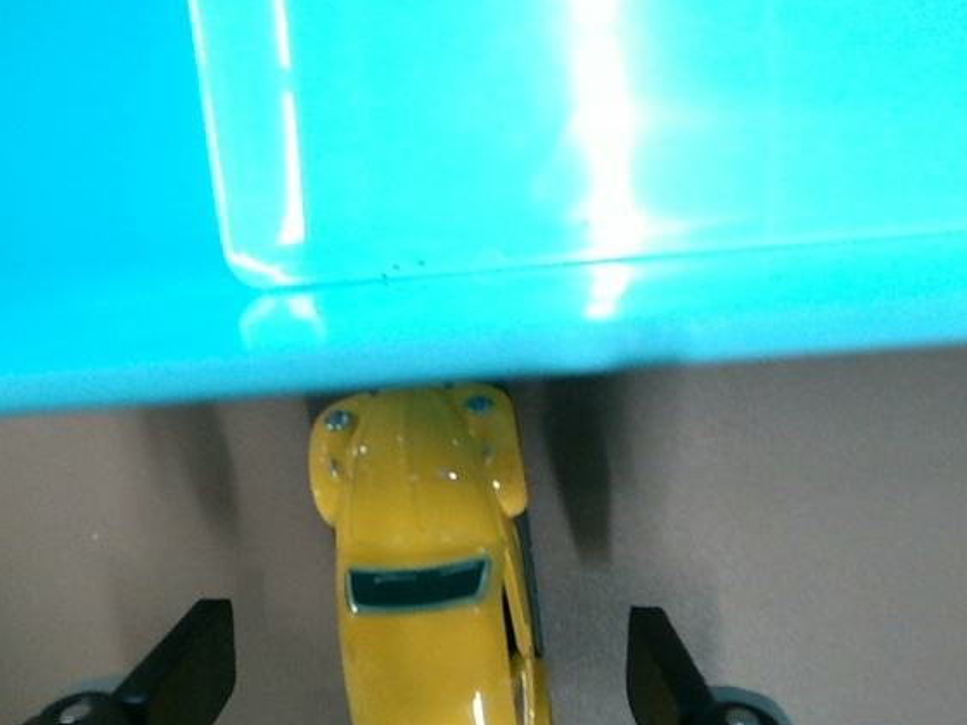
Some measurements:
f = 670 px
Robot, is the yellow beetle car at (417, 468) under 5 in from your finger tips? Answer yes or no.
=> Yes.
